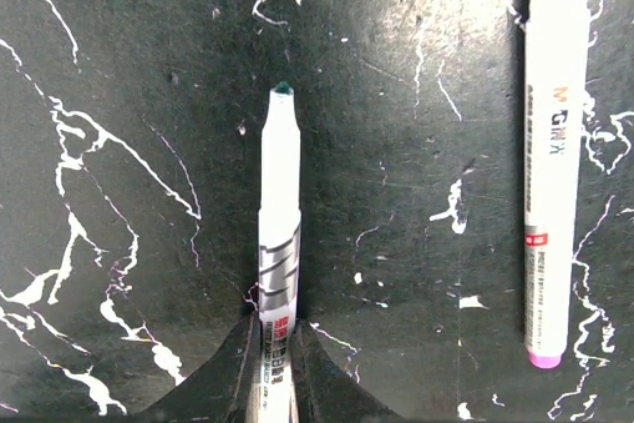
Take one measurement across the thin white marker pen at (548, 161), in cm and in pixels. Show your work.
Physical size ~ 1.0 cm
Endpoints: (526, 160), (578, 163)
Size in pixels = sqrt((578 - 526)**2 + (163 - 160)**2) = 52 px
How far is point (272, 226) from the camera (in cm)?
11.5
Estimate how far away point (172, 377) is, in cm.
16.8
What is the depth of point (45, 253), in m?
0.13
